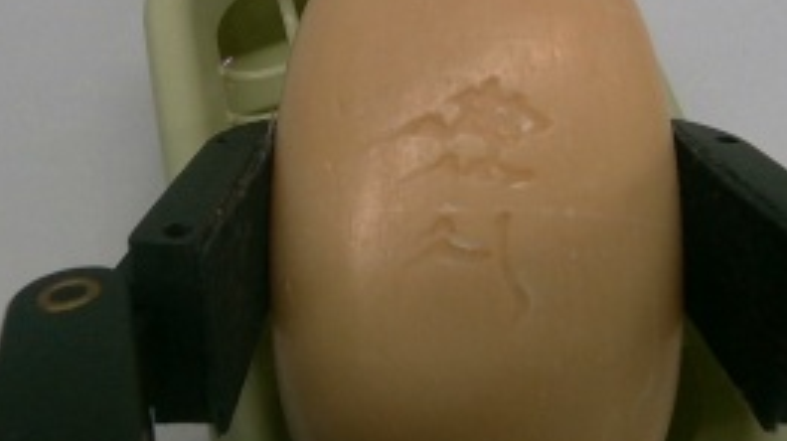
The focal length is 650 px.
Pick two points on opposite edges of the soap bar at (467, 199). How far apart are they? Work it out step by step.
Actual size ≈ 5.1 cm
Edges: (275, 199), (678, 199)
Apparent size = 678 - 275 = 403 px
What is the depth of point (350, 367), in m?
0.07
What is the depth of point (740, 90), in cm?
14.5
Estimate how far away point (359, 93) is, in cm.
7.7
